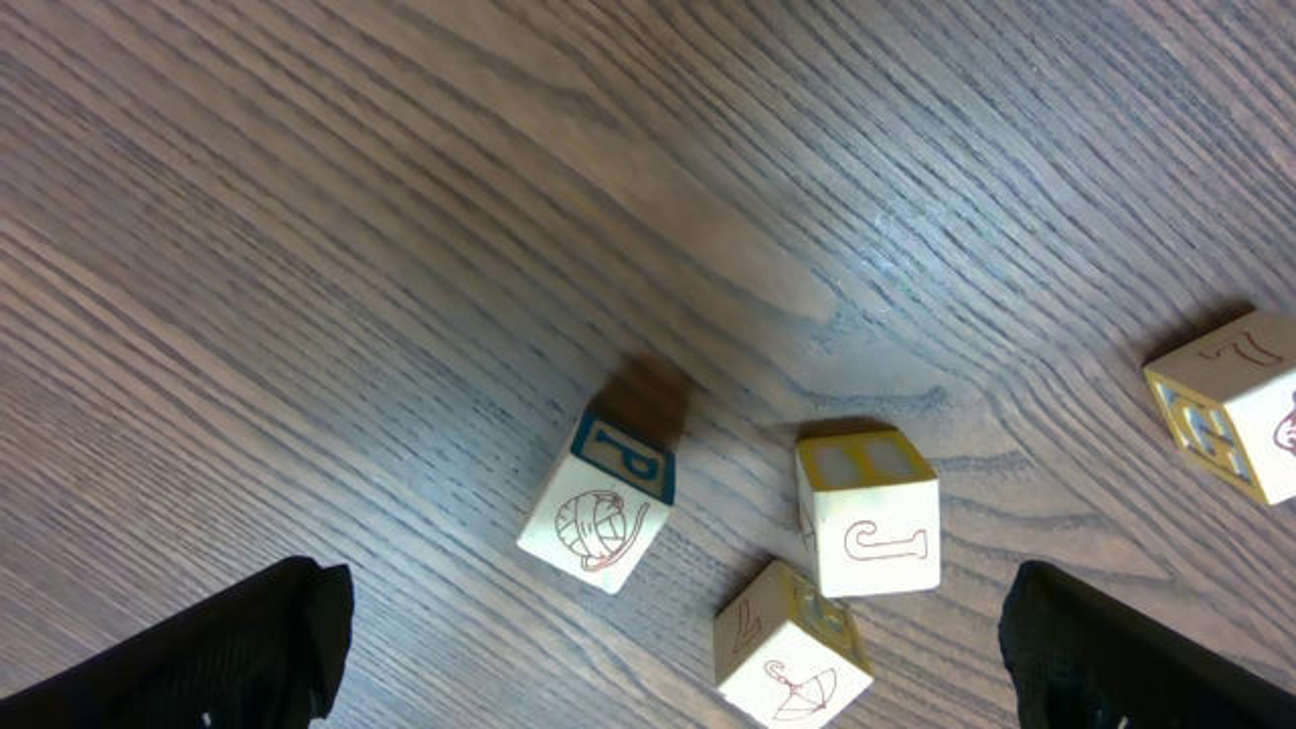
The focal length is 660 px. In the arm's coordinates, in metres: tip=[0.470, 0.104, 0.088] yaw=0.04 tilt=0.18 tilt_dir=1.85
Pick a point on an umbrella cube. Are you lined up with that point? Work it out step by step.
Umbrella cube: at (794, 669)
Going straight down, the gripper lands at: (661, 393)
Error right in the image ≈ 0.037 m
Error up in the image ≈ -0.067 m
Image right, in the arm's axes = (cos(yaw), sin(yaw)) = (cos(0.04), sin(0.04)) = (0.999, 0.040)
Image up, in the arm's axes = (-sin(yaw), cos(yaw)) = (-0.040, 0.999)
Move = error right × image right + error up × image up = 0.037 × (0.999, 0.040) + (-0.067) × (-0.040, 0.999) = (0.040, -0.065) m
New position = tip + move = (0.470, 0.104) + (0.040, -0.065) = (0.510, 0.039) m
Distance to move = √(0.040² + (-0.065)²) = 0.076 m
Lined up (within 0.02 m)? 0.076 ≥ 0.02, so no
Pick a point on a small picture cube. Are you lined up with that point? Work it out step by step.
Small picture cube: at (600, 509)
Going straight down, the gripper lands at: (661, 393)
Error right in the image ≈ -0.014 m
Error up in the image ≈ -0.020 m
Image right, in the arm's axes = (cos(yaw), sin(yaw)) = (cos(0.04), sin(0.04)) = (0.999, 0.040)
Image up, in the arm's axes = (-sin(yaw), cos(yaw)) = (-0.040, 0.999)
Move = error right × image right + error up × image up = -0.014 × (0.999, 0.040) + (-0.020) × (-0.040, 0.999) = (-0.013, -0.021) m
New position = tip + move = (0.470, 0.104) + (-0.013, -0.021) = (0.457, 0.083) m
Distance to move = √((-0.013)² + (-0.021)²) = 0.025 m
Lined up (within 0.02 m)? 0.025 ≥ 0.02, so no
